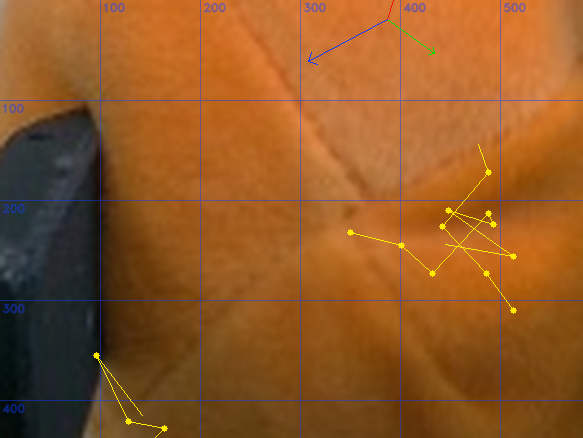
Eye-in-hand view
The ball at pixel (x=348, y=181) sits 3.2 in from the camera.
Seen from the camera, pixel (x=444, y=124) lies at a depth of 3.1 in.
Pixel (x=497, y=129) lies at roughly 3.1 in from the camera.
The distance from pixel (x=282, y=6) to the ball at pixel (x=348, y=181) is 0.6 in.
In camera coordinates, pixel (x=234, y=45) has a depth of 3.3 in.
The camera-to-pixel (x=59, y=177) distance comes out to 3.2 in.
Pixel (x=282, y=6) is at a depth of 3.2 in.
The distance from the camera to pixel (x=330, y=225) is 3.2 in.
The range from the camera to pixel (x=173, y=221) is 3.4 in.
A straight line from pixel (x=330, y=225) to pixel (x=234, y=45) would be 0.7 in long.
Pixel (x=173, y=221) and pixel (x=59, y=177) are 0.4 in apart.
